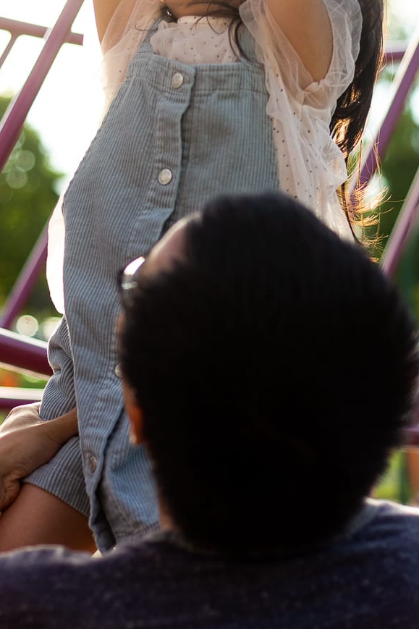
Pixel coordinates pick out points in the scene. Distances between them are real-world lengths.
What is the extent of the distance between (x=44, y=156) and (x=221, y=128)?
22.4 meters

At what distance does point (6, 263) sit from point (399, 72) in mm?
19698

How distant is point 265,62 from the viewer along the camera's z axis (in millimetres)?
1251

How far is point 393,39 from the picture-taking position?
2497 cm

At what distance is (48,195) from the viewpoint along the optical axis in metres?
23.0

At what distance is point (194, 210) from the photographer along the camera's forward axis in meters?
1.22

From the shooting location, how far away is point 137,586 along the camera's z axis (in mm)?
754

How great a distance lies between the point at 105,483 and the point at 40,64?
1.16 metres

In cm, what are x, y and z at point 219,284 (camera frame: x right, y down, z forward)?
(1, -2, 72)

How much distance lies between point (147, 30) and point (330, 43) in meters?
0.18

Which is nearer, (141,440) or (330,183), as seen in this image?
(141,440)

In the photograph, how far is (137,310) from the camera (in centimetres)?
75

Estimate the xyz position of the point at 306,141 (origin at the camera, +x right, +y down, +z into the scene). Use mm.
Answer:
(88, -157, 1261)

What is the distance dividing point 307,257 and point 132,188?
0.53 m

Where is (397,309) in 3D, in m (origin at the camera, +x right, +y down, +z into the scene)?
(0.10, 0.00, 0.76)

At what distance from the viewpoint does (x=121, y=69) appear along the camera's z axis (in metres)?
1.33

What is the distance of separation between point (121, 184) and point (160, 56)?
0.45ft

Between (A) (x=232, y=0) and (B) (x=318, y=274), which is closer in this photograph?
(B) (x=318, y=274)

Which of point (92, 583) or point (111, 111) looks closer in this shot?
point (92, 583)

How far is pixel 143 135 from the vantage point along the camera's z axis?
1.25m

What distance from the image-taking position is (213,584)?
0.76 m
